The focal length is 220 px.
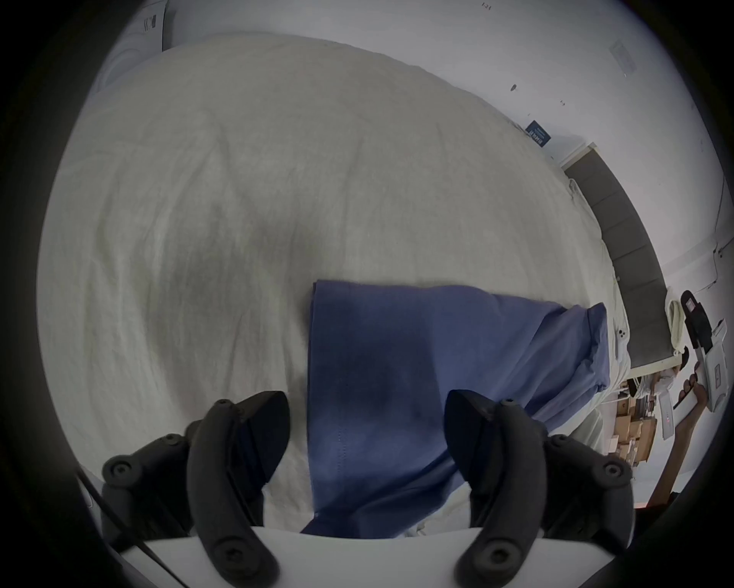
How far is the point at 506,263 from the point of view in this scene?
0.212 m

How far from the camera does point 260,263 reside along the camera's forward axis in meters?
0.121

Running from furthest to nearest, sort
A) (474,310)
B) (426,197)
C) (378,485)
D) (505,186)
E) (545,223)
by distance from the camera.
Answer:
(545,223) → (505,186) → (426,197) → (474,310) → (378,485)

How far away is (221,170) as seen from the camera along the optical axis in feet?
0.412

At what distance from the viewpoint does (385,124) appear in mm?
213

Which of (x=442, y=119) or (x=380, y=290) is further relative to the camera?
(x=442, y=119)

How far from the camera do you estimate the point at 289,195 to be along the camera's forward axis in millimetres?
141

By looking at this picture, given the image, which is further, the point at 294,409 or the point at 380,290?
the point at 380,290

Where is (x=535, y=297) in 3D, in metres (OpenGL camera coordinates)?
(0.213, -0.003, -0.222)

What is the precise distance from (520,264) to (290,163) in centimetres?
27.3

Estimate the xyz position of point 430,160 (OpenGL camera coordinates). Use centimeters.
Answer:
(7.4, 15.9, -21.8)

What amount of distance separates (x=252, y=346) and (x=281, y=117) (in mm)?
218

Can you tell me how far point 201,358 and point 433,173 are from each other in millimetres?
263

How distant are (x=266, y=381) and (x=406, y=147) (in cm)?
26.0

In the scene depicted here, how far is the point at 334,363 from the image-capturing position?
0.119 metres

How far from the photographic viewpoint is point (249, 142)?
14.1 cm

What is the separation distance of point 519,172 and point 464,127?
0.159m

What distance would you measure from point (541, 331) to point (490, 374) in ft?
0.328

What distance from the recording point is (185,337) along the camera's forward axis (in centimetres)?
9.3

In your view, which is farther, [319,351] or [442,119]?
[442,119]

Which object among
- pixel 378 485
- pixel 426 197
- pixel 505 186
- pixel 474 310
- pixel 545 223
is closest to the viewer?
pixel 378 485

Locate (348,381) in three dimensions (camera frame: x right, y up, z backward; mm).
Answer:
(-11, -50, -118)

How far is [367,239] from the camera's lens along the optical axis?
6.02 inches
